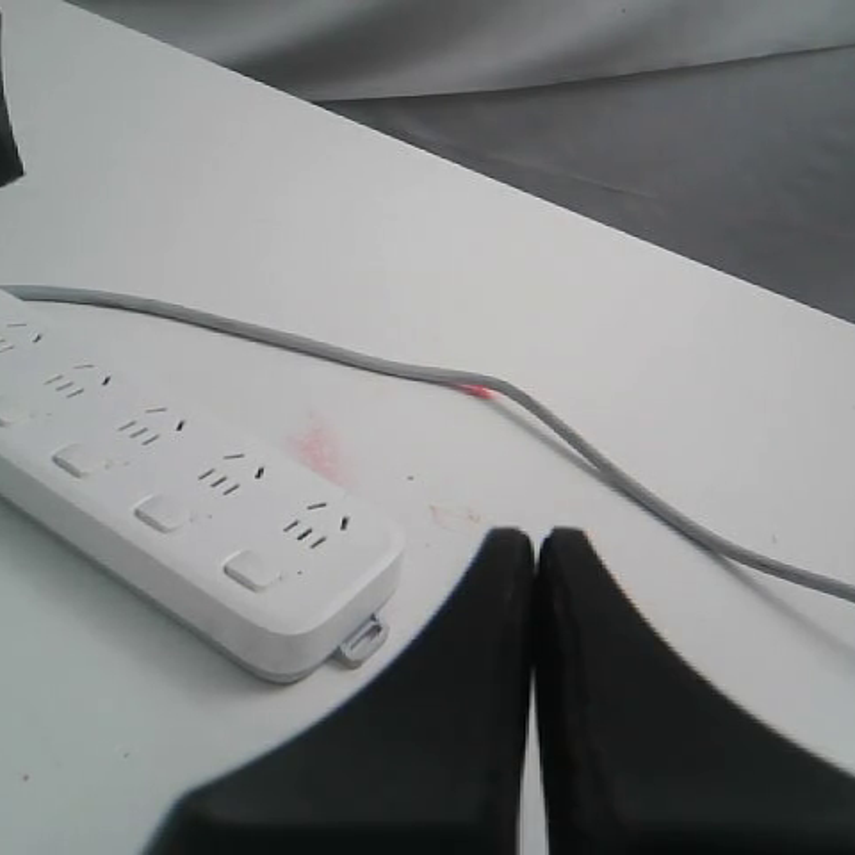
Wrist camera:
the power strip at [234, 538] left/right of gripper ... left
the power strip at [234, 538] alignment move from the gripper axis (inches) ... left: 4.0 / down: 3.3
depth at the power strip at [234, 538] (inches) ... 12.1
